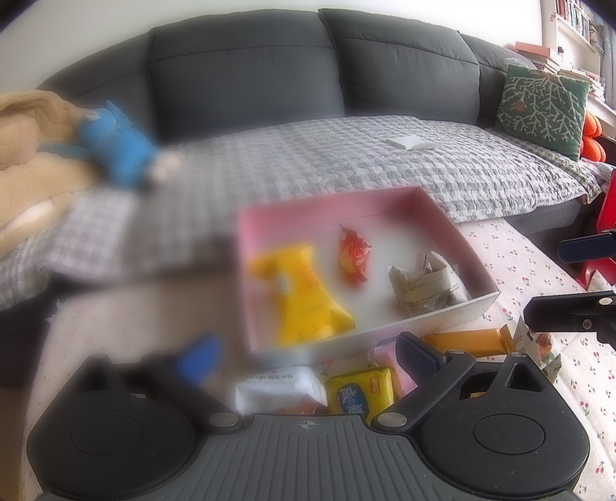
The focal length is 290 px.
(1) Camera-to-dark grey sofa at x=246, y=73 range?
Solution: 67.4 centimetres
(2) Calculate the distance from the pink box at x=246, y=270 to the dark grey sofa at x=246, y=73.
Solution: 68.0 centimetres
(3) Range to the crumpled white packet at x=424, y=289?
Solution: 26.4 centimetres
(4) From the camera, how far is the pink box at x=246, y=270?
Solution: 29.5 centimetres
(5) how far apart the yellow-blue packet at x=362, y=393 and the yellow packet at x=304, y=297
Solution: 10.0 centimetres
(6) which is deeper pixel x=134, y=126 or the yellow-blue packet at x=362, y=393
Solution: Pixel x=134, y=126
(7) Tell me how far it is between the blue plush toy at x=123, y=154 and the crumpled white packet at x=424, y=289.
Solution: 64.5 centimetres
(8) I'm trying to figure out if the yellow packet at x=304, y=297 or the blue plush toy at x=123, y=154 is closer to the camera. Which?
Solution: The yellow packet
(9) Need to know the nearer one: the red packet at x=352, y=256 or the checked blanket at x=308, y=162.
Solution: The red packet
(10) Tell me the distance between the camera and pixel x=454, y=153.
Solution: 50.4 centimetres
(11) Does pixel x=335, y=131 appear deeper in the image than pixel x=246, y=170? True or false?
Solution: True
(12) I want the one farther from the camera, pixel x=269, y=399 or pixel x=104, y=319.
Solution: Pixel x=104, y=319
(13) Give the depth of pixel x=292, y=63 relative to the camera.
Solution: 70.3 centimetres
